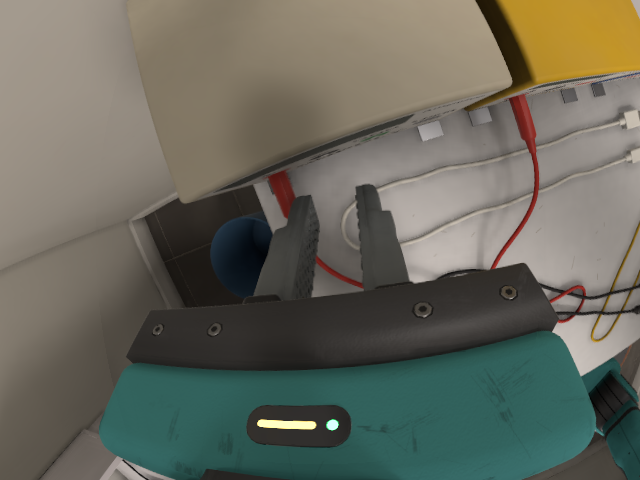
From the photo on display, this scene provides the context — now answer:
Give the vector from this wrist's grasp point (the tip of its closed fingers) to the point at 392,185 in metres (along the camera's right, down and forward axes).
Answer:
(0.044, -0.022, 0.049)

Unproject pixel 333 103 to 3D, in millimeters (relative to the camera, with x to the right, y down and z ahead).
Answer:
(5, -47, 91)

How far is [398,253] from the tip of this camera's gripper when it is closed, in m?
0.065

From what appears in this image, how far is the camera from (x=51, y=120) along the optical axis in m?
0.160

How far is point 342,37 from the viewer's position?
83mm

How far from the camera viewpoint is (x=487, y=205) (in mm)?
196

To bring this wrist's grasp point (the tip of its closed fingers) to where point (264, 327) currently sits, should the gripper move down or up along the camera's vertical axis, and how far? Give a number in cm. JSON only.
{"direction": "down", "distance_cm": 3.9}

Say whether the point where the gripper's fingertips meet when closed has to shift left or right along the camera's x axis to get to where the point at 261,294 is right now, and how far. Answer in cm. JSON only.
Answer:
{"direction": "left", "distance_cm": 2.9}

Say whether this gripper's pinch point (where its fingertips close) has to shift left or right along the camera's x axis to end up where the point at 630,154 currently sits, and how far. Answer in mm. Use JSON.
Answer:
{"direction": "right", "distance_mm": 291}

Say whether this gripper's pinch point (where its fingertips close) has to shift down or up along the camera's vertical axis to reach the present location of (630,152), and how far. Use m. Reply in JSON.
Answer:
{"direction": "up", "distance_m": 0.066}

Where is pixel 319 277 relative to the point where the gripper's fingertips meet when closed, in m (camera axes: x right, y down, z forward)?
(-0.009, 0.049, 0.081)

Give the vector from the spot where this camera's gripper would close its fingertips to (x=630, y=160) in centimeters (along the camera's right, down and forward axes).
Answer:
(29.2, -5.9, -0.2)

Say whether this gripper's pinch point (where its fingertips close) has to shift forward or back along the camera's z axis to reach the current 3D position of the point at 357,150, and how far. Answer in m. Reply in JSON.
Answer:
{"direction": "forward", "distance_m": 0.049}

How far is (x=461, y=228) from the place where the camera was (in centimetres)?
20.4

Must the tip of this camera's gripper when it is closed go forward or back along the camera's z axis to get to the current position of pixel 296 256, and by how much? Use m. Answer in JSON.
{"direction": "back", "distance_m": 0.045}

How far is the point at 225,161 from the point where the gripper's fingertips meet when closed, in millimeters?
68

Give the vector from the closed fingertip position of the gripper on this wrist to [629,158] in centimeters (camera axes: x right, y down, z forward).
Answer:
(28.8, -6.0, -0.3)
